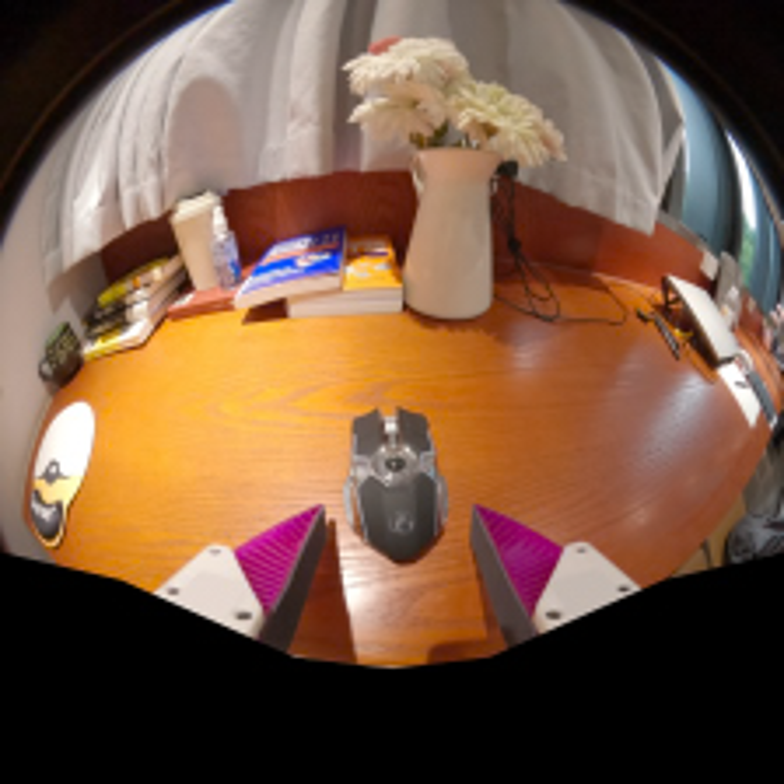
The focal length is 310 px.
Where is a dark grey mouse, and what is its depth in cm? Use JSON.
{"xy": [393, 495], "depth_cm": 18.2}
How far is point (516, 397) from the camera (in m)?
0.29
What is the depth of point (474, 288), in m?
0.36
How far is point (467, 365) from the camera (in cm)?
32.3
